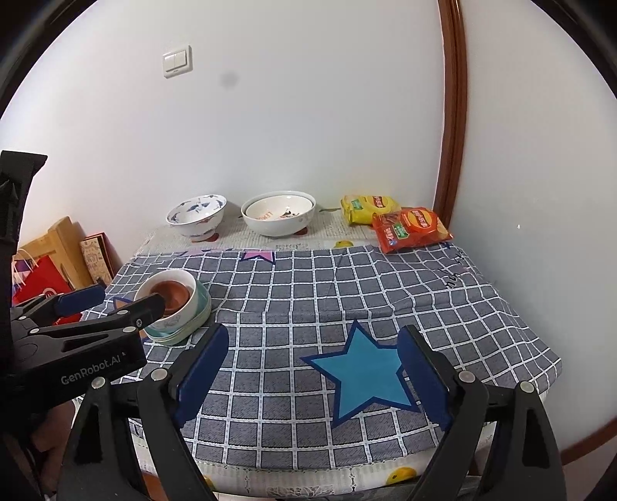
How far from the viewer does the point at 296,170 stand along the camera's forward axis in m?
0.661

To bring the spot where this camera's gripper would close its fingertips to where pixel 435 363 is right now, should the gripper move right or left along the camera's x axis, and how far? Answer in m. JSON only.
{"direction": "right", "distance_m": 0.049}

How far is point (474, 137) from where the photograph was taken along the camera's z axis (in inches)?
19.87

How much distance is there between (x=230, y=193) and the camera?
0.677 meters

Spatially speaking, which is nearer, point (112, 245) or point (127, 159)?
point (127, 159)

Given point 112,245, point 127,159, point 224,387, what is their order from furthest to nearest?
point 112,245, point 127,159, point 224,387

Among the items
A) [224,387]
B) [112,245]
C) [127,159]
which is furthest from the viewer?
[112,245]

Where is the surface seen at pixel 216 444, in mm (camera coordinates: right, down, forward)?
(-121, 229, 215)

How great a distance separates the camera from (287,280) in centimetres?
46.9

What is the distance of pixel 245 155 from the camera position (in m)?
0.618

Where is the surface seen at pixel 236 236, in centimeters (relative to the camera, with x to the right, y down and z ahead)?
(-20.8, -7.2, 61.5)

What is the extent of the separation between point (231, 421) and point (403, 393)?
23.2cm

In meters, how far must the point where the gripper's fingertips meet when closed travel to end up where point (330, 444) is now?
0.207

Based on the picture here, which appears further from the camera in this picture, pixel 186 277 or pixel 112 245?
pixel 112 245

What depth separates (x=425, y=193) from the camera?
0.730 m

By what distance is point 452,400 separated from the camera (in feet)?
0.207

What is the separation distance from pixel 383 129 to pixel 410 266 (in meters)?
0.420

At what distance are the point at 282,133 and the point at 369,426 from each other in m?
0.687

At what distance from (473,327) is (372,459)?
0.281 meters

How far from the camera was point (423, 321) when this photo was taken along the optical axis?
1.200ft

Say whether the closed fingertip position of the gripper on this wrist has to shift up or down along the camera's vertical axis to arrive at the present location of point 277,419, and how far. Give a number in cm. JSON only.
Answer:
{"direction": "down", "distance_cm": 16.3}

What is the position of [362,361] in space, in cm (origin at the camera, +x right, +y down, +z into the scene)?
(7.1, 14.3, 32.0)

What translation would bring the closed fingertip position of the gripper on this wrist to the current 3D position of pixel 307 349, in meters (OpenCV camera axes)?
(-0.010, 0.094, 0.211)

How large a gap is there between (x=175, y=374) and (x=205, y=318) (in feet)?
1.088

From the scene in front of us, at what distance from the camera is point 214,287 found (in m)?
0.450

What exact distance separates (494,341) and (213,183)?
802 millimetres

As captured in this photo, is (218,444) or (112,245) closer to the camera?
(218,444)
